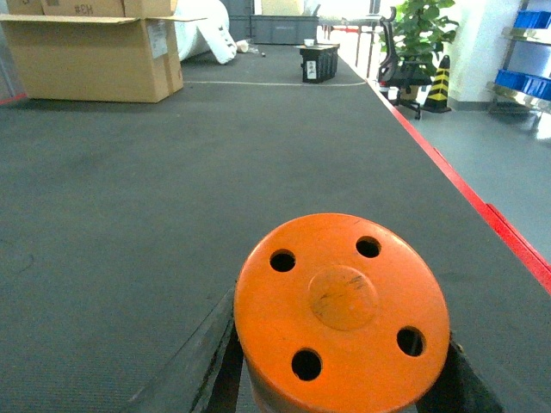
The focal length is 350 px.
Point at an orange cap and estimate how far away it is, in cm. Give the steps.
Location: (341, 311)
Opposite edges: (234, 312), (447, 312)
Apparent size = 447 - 234 = 213 px
Physical size ≈ 4.5 cm
Distance = focal length × physical size / apparent size = 350 × 4.5 / 213 = 7.4 cm
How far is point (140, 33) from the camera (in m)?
1.020
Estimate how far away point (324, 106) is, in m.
1.127
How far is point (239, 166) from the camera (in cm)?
70.3
